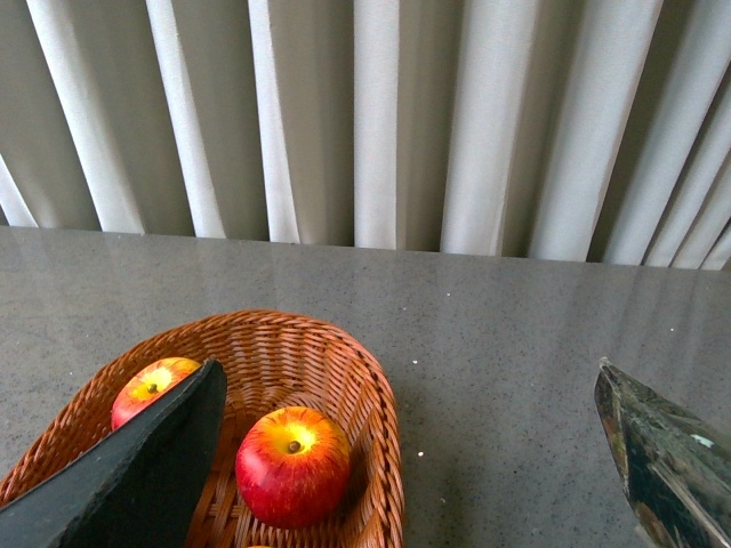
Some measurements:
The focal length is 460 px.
[request] Okay, point column 330, row 448 versus point column 533, row 270: which one's closer to the camera?
[reply] point column 330, row 448
[request] depth of point column 716, row 204
(in mm)
[reply] 588
[request] Which is farther out, point column 569, row 296 or point column 264, row 312?
[reply] point column 569, row 296
[request] Estimate how far point column 533, row 270 lies from point column 716, row 204 in the physical scene. (in mm)
[reply] 242
[request] Let me know the depth of point column 43, row 378. (in mm)
[reply] 447
[request] More than 1000 mm between the camera and point column 344, row 204? (Y/N)
[reply] N
[request] What's the spatial distance between point column 569, row 296 and point column 344, row 204? (in mm)
[reply] 344
